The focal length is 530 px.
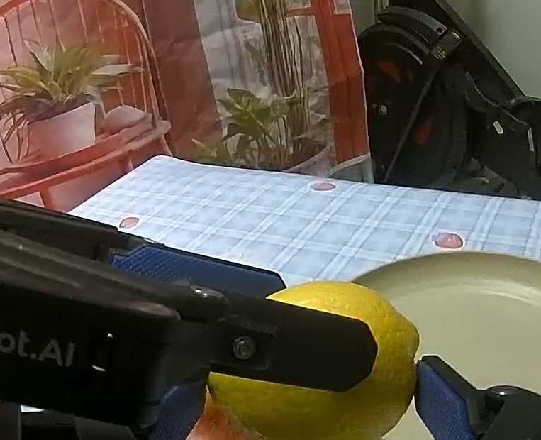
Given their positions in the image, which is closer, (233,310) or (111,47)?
(233,310)

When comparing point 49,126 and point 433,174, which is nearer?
point 49,126

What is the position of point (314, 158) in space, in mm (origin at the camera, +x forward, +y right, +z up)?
(1300, 108, 152)

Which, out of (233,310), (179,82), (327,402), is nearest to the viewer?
(233,310)

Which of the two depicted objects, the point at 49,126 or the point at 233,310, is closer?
the point at 233,310

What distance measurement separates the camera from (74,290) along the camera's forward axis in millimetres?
75

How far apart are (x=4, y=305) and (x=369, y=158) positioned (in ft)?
4.489

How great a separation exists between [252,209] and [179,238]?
0.276 ft

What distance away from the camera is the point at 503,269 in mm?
355

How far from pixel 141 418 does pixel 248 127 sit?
113.4 cm

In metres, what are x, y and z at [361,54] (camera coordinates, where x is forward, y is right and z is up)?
(1.385, 0.243, 0.454)

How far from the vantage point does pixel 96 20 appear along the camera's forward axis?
0.946m

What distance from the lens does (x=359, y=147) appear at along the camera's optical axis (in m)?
1.351

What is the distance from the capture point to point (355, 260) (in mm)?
436

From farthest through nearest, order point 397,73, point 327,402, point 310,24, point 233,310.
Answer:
point 397,73 > point 310,24 > point 327,402 > point 233,310

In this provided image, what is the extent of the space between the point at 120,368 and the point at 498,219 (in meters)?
0.434

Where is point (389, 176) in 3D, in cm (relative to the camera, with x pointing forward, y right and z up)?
(147.3, 33.6, 12.5)

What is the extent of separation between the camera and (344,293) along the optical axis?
0.140 meters

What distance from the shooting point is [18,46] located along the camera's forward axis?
2.912ft

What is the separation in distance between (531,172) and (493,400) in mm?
1097

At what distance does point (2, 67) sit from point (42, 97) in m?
0.103

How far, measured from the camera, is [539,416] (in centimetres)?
8.1

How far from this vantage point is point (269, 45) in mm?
1144
